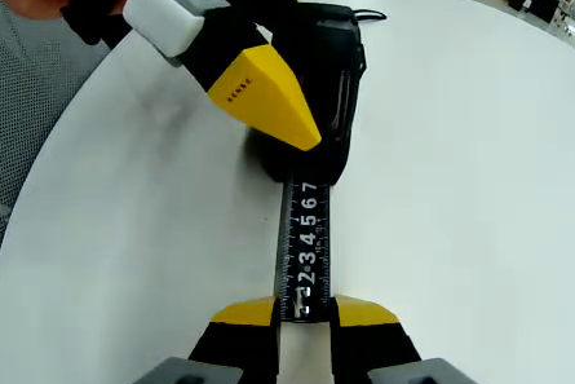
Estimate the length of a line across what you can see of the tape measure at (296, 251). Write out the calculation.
True size: about 2.3 cm
Endpoints: (278, 251), (330, 251)
Apparent size = 330 - 278 = 52 px
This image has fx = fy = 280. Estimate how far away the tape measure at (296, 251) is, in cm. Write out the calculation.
Distance = focal length * true size / apparent size = 280 * 2.3 / 52 = 12.4 cm
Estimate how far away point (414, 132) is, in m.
0.19
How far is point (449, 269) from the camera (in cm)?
13.4
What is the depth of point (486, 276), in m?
0.13
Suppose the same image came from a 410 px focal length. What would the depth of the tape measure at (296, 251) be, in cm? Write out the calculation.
Distance = focal length * true size / apparent size = 410 * 2.3 / 52 = 18.1 cm
